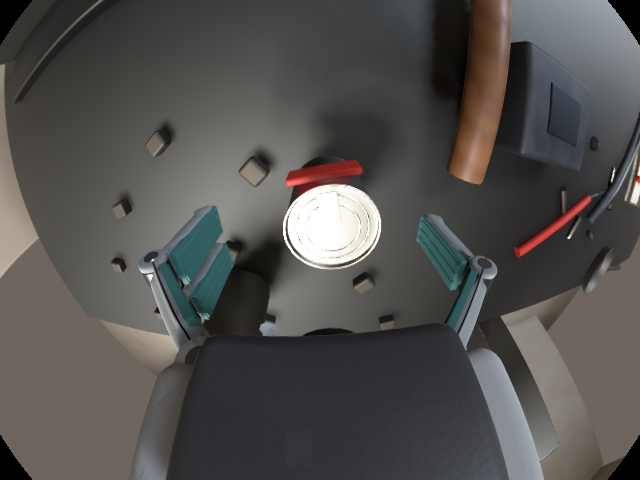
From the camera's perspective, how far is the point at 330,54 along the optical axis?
0.525 feet

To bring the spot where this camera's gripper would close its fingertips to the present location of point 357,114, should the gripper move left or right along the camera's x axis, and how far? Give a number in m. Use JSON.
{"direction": "right", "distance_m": 0.035}

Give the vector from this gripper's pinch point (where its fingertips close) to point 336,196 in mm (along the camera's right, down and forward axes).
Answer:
(10, -24, 16)

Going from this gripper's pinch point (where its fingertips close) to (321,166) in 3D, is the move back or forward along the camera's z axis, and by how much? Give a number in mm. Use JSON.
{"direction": "forward", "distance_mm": 37}

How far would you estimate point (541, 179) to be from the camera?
220mm

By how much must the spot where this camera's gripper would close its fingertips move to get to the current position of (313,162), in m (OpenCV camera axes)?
(-0.007, -0.069, 0.074)

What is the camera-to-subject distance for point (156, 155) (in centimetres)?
18.9

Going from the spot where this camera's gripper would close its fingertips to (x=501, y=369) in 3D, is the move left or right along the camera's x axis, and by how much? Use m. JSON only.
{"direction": "right", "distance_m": 0.038}

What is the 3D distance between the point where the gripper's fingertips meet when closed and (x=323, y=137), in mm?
121

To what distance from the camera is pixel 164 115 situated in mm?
179

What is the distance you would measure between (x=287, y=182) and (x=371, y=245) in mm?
79

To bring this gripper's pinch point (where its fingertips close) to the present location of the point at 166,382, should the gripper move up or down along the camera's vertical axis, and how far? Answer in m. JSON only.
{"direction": "down", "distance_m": 0.035}

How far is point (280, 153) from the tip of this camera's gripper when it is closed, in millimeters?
123

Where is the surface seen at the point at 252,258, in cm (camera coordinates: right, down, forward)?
(-8.8, 2.4, 28.6)

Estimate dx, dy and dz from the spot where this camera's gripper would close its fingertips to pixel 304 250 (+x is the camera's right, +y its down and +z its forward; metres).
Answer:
(-0.013, 0.013, 0.042)

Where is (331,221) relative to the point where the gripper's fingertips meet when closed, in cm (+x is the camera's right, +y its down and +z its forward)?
(0.7, -0.8, 2.6)

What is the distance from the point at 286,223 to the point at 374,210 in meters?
0.063

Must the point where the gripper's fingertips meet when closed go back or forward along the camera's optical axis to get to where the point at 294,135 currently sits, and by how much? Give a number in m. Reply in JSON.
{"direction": "forward", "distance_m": 0.072}

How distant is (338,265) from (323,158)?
105 mm

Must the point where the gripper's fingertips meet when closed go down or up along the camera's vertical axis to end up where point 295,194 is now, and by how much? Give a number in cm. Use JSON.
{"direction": "up", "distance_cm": 2.8}
